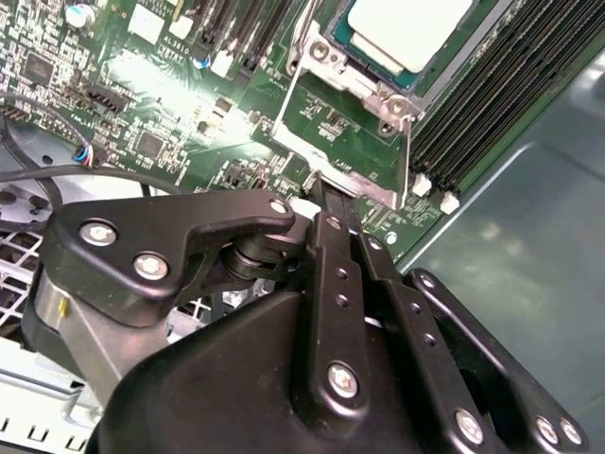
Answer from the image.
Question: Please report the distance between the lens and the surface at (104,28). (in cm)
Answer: The depth is 16.8 cm.

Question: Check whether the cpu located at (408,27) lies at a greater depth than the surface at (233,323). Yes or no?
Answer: Yes.

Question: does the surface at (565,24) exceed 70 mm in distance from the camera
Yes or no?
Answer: Yes.

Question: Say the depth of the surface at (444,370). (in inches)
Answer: The depth is 3.0 in.

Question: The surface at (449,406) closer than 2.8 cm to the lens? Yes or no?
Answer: No.

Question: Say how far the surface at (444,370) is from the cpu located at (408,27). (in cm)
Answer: Around 14.6 cm.

